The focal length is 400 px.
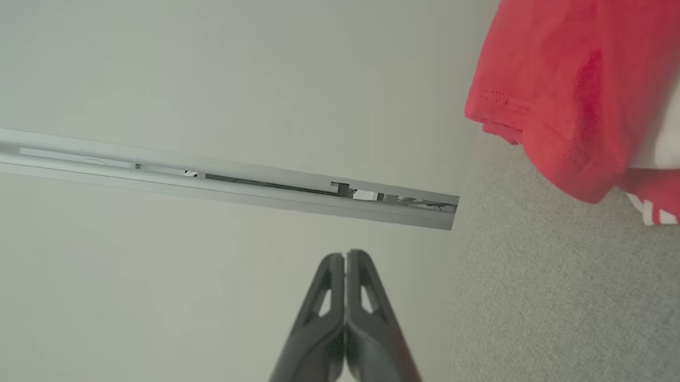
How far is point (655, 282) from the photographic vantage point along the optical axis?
0.555 ft

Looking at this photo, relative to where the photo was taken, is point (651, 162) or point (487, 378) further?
point (487, 378)

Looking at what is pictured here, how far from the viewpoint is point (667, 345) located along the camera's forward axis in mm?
159

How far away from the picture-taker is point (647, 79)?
0.148 metres

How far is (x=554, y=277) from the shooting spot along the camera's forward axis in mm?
237

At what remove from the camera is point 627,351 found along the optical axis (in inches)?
7.01

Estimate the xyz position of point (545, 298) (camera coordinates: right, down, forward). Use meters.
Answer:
(0.127, 0.067, 0.243)

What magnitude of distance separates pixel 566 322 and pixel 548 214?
68 mm

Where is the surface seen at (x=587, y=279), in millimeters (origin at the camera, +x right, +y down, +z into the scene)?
(133, 48, 212)

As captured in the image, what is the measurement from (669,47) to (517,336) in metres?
0.198

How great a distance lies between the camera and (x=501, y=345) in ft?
0.938

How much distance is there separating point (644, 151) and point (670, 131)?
0.012 m

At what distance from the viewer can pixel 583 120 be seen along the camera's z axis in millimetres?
167

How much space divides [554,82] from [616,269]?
0.097 metres

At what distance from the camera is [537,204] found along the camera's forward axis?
27.0 centimetres

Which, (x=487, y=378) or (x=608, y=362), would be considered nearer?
(x=608, y=362)

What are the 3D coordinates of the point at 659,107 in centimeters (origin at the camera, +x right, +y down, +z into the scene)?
(12.5, -3.3, 15.2)

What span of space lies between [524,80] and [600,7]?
5.6 centimetres

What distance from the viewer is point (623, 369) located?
0.178 metres

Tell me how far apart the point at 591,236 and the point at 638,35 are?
0.109m
